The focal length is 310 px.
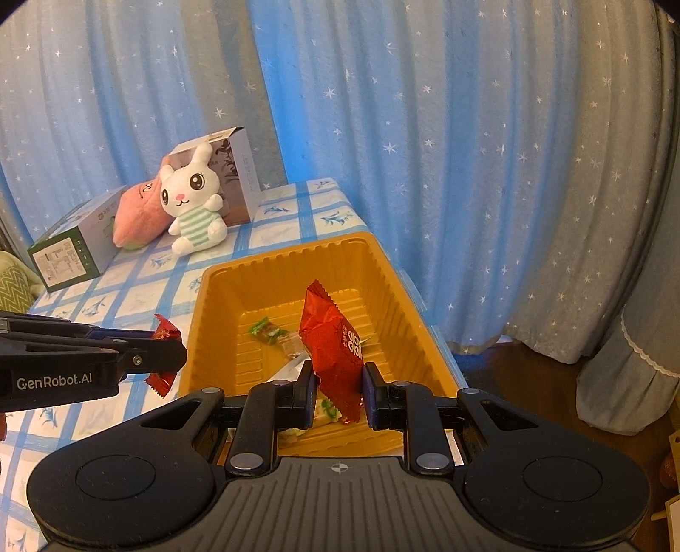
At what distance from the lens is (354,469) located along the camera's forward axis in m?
0.055

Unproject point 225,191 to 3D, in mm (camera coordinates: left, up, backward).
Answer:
(213, 192, -549)

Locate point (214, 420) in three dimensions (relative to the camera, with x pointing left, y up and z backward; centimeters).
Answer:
(3.4, -3.5, -7.8)

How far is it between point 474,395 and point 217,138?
1.911 ft

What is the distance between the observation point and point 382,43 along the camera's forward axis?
1.752ft

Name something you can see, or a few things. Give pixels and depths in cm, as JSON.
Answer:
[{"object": "gold plastic tray", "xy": [204, 323], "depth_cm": 30.5}, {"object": "larger red snack packet", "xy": [336, 340], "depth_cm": 13.7}, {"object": "green-ended candy", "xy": [266, 330], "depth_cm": 34.6}, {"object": "white plush rabbit", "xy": [194, 204], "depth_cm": 48.9}]

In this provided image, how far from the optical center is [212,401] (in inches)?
3.22

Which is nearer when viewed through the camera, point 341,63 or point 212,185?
point 212,185

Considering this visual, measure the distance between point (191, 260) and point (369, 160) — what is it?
463mm

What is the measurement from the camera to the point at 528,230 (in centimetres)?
79.6

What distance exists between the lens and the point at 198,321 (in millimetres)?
299

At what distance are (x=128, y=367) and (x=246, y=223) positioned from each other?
521mm

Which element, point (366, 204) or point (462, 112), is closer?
point (462, 112)

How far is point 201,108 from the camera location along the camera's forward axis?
609mm

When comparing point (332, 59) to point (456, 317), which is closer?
point (332, 59)

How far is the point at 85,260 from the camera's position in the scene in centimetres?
51.4

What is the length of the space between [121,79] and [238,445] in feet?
3.172

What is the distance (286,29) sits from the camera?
1.794 feet
